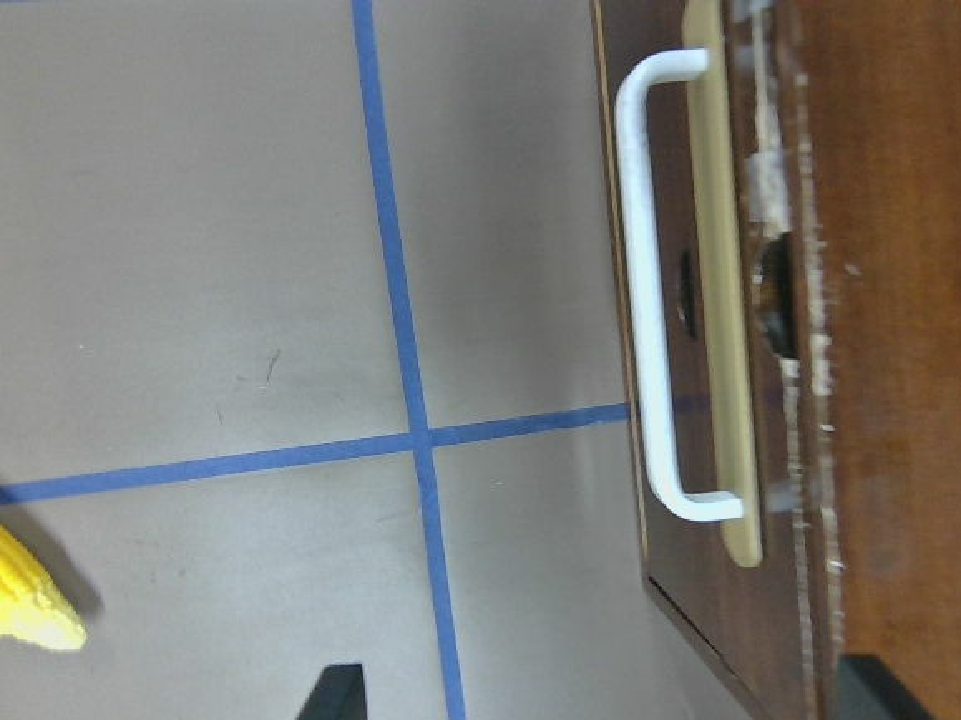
- How far am I from the white handle, measured at the fingertips? Tell me briefly.
- Approximately 8.1 inches.
